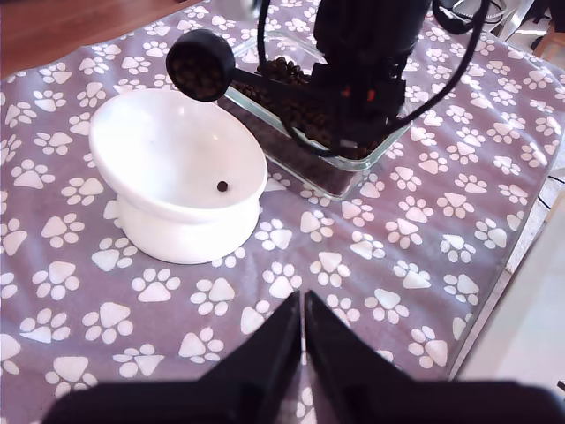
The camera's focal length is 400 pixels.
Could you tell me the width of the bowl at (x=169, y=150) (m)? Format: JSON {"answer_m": 0.123}
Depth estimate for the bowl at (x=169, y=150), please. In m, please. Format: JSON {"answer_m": 0.333}
